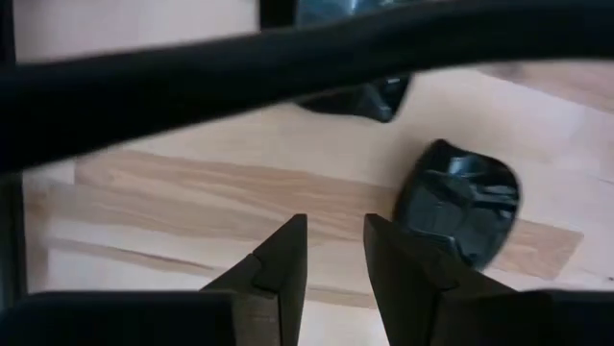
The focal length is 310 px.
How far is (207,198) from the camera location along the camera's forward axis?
21.3 cm

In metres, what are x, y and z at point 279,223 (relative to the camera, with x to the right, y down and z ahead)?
(-0.020, 0.036, 0.222)

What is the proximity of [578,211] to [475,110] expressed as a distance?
0.408 ft

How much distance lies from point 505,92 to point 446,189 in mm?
75

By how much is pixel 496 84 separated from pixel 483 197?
7.2 cm

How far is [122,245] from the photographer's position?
223mm

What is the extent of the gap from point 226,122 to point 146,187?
73 mm

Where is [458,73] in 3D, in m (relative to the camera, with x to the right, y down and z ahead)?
(0.094, -0.062, 0.191)

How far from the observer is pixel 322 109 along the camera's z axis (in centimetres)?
18.5

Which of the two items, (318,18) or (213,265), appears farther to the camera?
(213,265)

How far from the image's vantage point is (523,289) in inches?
10.08

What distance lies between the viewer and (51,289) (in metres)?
0.234

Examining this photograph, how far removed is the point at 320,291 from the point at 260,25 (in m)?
0.194

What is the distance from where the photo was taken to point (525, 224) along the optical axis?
0.765 feet

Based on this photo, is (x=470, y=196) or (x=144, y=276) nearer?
(x=470, y=196)

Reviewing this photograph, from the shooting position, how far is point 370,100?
0.173 metres

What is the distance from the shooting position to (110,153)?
0.655ft

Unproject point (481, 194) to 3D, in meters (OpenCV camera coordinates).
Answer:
(0.108, 0.013, 0.189)

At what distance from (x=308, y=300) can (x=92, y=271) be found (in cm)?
16.5

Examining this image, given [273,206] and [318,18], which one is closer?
[318,18]

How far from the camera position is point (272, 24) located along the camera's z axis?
16.9cm
